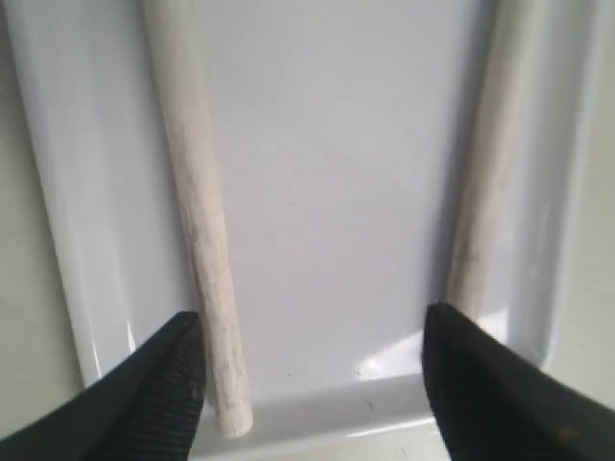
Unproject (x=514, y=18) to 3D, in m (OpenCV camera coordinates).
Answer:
(0.075, -0.069, 0.172)

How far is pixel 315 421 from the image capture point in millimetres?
204

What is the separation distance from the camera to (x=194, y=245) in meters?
0.171

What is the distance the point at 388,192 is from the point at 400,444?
122mm

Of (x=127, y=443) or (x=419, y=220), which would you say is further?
(x=419, y=220)

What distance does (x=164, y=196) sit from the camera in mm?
167

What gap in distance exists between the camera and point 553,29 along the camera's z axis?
0.580ft

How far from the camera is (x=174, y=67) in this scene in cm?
15.4

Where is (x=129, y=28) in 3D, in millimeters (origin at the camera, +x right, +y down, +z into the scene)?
(-55, -57, 149)

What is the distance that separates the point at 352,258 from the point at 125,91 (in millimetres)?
103

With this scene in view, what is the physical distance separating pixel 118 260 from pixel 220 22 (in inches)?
3.54

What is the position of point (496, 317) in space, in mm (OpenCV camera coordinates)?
(84, 47, 211)

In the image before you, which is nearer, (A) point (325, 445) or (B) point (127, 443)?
(B) point (127, 443)

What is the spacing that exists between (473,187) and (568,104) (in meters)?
0.049

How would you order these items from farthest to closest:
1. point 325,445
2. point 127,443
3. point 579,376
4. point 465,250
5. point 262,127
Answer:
point 579,376 > point 325,445 > point 465,250 > point 262,127 > point 127,443

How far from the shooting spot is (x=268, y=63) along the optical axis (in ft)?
0.529

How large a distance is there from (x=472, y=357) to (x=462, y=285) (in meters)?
0.107

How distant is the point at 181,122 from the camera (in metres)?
0.160

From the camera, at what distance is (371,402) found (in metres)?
0.209

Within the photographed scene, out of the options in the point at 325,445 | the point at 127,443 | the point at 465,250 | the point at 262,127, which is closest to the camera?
the point at 127,443

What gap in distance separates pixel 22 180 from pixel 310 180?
97mm

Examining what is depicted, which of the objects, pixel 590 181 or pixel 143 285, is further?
pixel 590 181

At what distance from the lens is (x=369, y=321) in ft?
0.654
